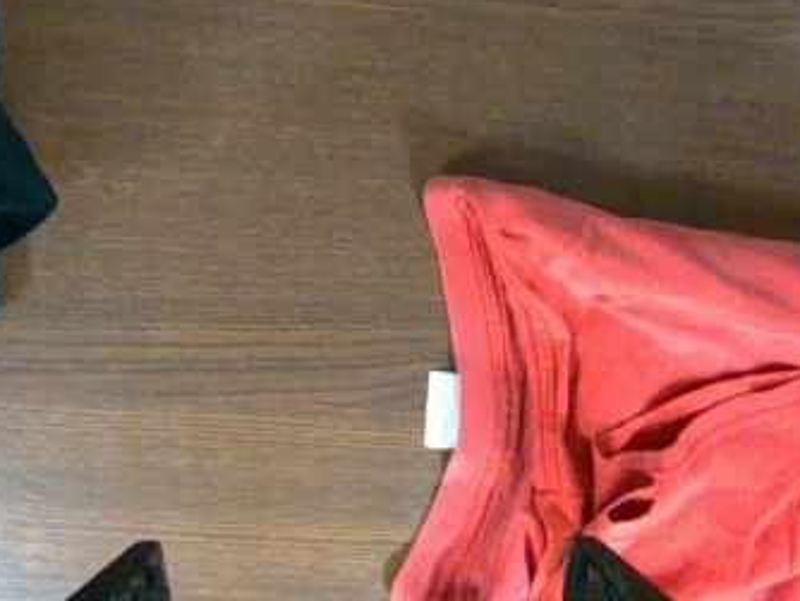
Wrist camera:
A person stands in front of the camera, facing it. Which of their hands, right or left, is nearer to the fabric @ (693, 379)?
left
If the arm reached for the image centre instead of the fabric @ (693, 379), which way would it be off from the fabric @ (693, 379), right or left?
left
